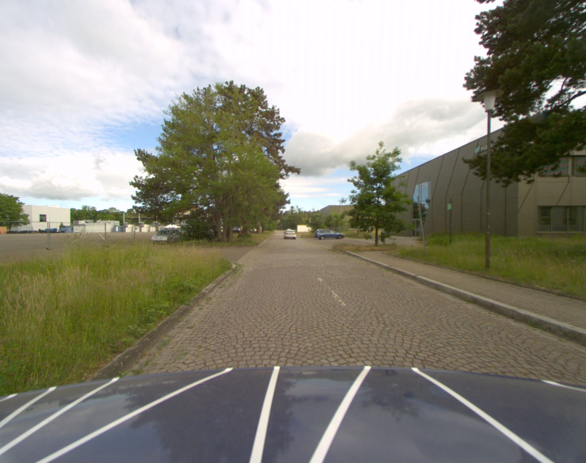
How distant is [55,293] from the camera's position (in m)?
3.76

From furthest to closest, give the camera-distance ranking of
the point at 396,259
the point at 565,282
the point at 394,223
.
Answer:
the point at 394,223
the point at 396,259
the point at 565,282

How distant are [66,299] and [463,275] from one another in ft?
33.4

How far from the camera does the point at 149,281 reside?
5630 millimetres

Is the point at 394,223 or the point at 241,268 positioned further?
the point at 394,223

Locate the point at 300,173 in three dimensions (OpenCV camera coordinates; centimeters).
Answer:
(79, -765, 3587)

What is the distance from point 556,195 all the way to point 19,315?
31796mm

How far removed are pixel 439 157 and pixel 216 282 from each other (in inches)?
1347

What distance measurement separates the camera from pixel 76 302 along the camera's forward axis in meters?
3.93

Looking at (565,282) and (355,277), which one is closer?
(565,282)

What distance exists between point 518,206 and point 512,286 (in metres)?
20.3

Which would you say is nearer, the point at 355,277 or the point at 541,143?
the point at 355,277

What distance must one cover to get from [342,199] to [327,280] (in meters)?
12.3

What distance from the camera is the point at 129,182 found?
27186 millimetres

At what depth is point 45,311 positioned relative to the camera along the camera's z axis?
3626 mm

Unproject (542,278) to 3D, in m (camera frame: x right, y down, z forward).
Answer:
(6.27, 1.20, 7.20)

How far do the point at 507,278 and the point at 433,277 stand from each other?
5.98ft

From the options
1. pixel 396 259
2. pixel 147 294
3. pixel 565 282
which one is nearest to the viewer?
pixel 147 294

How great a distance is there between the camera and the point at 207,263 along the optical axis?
8484 millimetres

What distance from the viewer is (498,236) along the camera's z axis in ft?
74.8

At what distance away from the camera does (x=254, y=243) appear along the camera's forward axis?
24.8 metres

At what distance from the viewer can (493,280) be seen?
7.88m

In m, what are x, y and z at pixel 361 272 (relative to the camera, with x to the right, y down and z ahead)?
(2.59, 1.59, 10.55)
